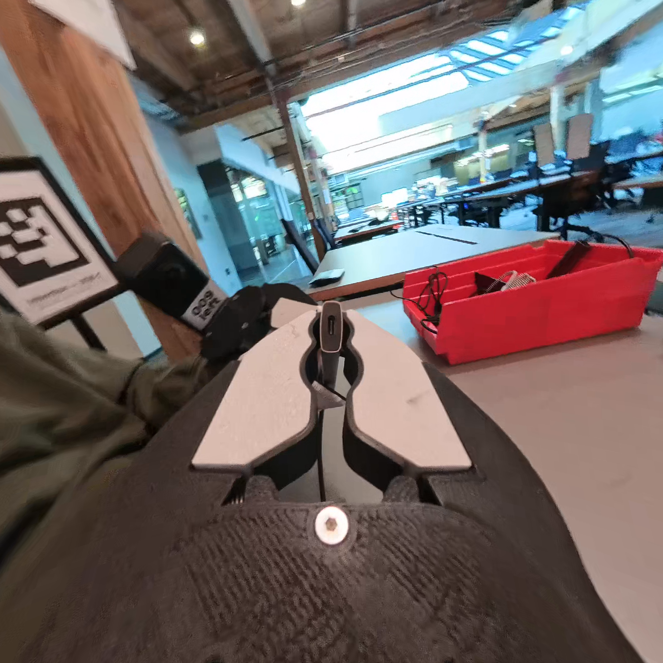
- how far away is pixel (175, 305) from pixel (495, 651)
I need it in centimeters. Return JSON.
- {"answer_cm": 23.4}
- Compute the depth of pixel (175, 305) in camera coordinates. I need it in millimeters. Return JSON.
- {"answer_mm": 213}
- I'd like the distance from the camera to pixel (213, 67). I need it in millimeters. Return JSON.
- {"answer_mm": 4114}
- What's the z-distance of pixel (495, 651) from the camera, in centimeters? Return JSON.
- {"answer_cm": 3.8}
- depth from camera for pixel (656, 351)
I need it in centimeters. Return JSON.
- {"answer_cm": 33.9}
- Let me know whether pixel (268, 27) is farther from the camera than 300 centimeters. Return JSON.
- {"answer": true}
